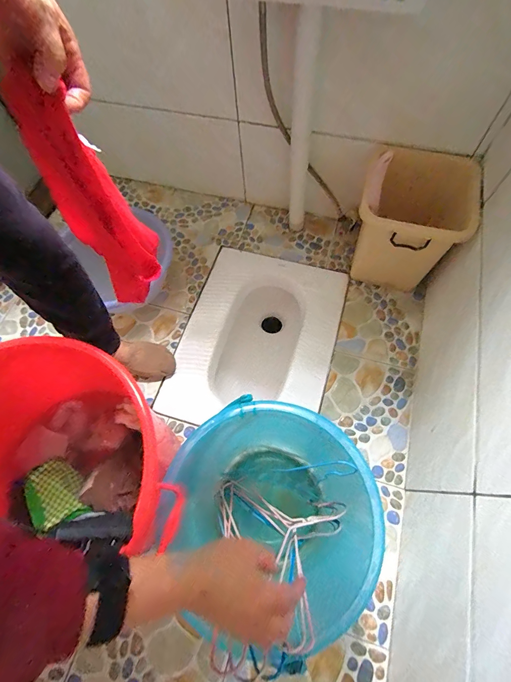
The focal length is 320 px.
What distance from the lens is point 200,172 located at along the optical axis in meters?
1.069

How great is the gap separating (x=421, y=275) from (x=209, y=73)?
2.424ft

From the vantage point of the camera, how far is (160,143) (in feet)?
3.385

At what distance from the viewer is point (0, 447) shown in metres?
0.629

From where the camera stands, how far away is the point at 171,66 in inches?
33.02

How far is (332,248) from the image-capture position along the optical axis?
1.015 metres

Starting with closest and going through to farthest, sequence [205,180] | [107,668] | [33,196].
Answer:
[33,196], [107,668], [205,180]

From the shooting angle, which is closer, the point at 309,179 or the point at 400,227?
the point at 400,227

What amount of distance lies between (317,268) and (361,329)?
24.2 cm

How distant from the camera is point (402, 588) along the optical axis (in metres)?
0.682

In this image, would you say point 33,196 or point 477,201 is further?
point 477,201

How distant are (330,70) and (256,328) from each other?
2.347 feet

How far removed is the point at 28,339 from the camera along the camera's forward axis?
51.1 cm

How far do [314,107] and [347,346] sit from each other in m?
0.604

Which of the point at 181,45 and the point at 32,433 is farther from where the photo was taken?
the point at 181,45

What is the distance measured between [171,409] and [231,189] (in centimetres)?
73.9

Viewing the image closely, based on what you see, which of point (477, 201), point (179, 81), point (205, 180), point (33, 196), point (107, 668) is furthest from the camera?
point (205, 180)

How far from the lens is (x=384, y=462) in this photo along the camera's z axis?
0.782 m

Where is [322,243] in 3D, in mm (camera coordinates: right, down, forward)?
(215, -312, 1030)

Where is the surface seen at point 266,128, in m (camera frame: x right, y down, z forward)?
(0.030, -0.560, 0.851)

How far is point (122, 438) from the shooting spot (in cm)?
65.4

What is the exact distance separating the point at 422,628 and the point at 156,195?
140.3 cm

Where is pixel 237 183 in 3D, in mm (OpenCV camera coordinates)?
(-60, -516, 1056)
